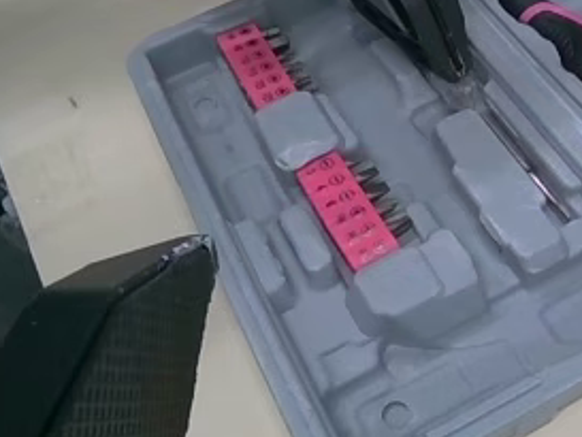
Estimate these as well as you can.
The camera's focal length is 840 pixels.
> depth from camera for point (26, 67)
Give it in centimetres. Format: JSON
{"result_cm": 36.7}
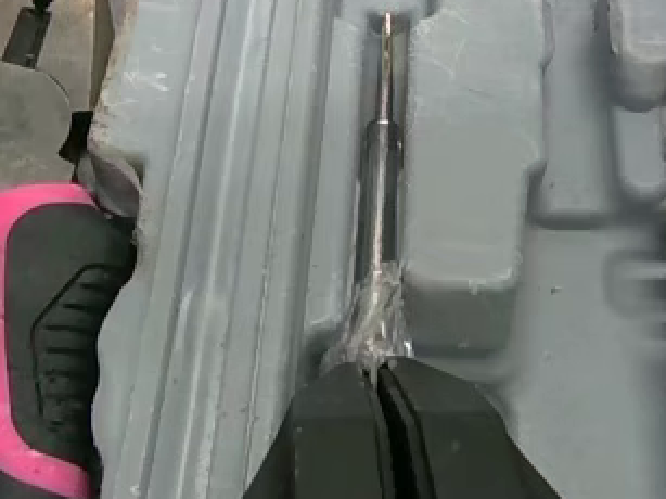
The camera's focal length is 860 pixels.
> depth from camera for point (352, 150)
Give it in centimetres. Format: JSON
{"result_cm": 12.5}
